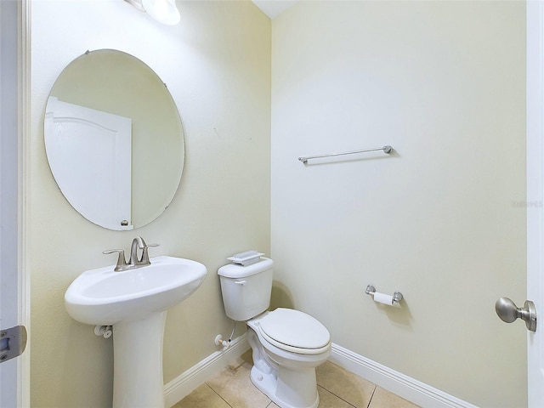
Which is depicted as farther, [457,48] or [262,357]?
[262,357]

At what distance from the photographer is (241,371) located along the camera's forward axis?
1.50 meters

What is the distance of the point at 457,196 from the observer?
114 cm

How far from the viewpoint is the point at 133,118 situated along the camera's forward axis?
1.14 metres

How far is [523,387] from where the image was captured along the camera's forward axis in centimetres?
101

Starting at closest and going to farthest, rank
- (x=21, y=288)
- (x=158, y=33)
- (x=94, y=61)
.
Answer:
(x=21, y=288)
(x=94, y=61)
(x=158, y=33)

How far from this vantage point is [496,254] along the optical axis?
105cm

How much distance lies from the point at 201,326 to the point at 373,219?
125 cm

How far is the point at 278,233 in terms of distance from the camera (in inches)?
72.9

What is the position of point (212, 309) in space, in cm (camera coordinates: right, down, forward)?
(-39, 68, 147)

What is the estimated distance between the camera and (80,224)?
96 cm

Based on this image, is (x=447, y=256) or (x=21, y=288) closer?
(x=21, y=288)

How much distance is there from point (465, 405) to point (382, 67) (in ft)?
6.09

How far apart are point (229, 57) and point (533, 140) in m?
1.61

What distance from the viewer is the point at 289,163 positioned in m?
1.77

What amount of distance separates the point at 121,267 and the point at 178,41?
4.04 ft

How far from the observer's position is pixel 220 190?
151 centimetres

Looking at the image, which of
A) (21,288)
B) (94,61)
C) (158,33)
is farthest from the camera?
(158,33)

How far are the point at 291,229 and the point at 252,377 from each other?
0.98 m

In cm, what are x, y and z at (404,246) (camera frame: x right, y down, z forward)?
(75, 24, 129)

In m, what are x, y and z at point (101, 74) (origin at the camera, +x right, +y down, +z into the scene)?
(-0.76, -0.58, 1.02)

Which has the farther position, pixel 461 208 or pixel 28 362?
pixel 461 208

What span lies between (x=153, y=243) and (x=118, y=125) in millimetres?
601
